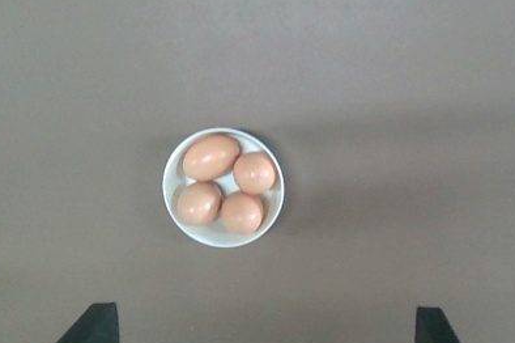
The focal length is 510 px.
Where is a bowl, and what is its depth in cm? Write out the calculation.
Location: (213, 233)
Opposite edges: (162, 187), (284, 187)
Size in pixels = 284 - 162 = 122 px
True size ~ 12.1 cm
Distance from the camera = focal length * true size / size in pixels = 510 * 12.1 / 122 = 50.6 cm
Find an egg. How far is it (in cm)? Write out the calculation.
Location: (211, 157)
Opposite edges: (183, 171), (237, 144)
Size in pixels = sqrt((237 - 183)**2 + (171 - 144)**2) = 60 px
True size ~ 5.9 cm
Distance from the camera = focal length * true size / size in pixels = 510 * 5.9 / 60 = 50.1 cm
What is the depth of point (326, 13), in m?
0.51
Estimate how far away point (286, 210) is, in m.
0.54
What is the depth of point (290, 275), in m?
0.56
